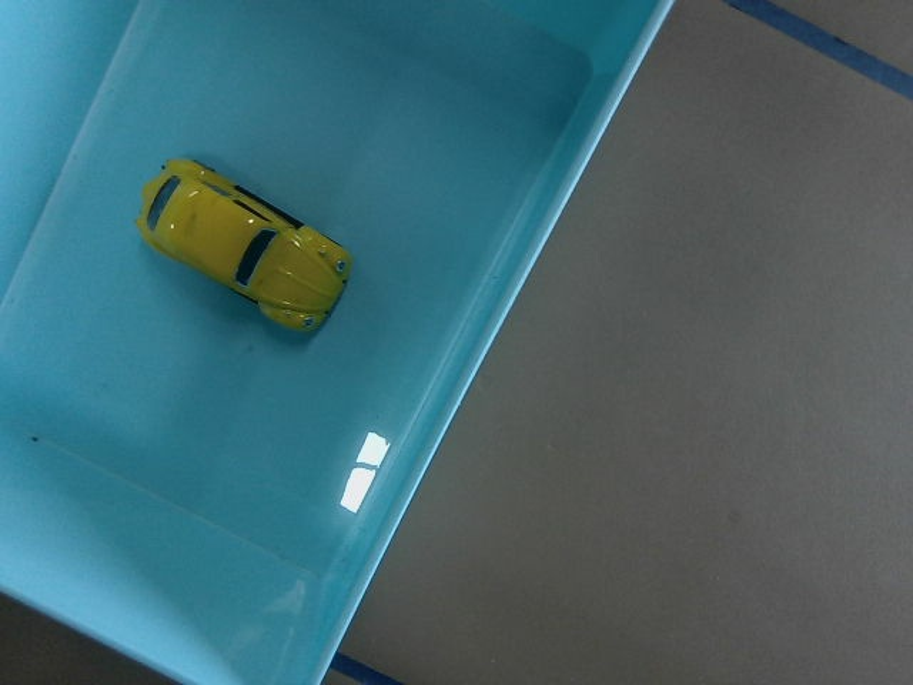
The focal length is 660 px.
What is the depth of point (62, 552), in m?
0.279
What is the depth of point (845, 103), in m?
0.329
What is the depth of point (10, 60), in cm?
28.3
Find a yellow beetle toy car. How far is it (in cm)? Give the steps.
Position in the image: (201, 220)
Opposite edges: (145, 185), (335, 300)
Apparent span = √((335 - 145)² + (300 - 185)²) = 222 px
True span ≈ 10.5 cm
Distance from the camera = focal length × true span / apparent span = 660 × 10.5 / 222 = 31.2 cm
